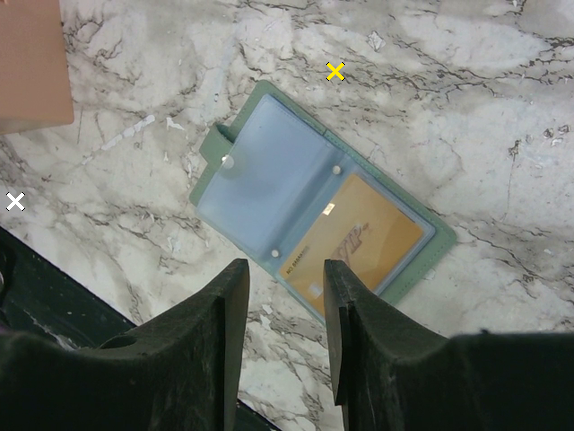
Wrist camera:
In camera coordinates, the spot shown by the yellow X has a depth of 238 mm.
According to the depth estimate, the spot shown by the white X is 390 mm from the camera.
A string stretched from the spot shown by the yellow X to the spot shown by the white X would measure 340 mm.
